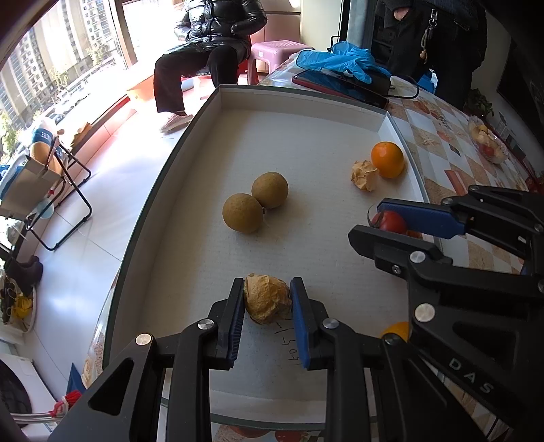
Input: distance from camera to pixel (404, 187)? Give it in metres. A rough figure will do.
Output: 0.17 metres.
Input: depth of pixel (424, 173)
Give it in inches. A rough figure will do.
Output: 8 inches.
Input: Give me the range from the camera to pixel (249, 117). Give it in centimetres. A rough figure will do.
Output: 22 centimetres.
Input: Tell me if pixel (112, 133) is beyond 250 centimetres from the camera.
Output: No.
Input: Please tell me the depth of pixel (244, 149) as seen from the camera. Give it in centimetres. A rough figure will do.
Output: 19 centimetres.
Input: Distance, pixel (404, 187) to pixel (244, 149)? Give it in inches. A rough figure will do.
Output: 6 inches.
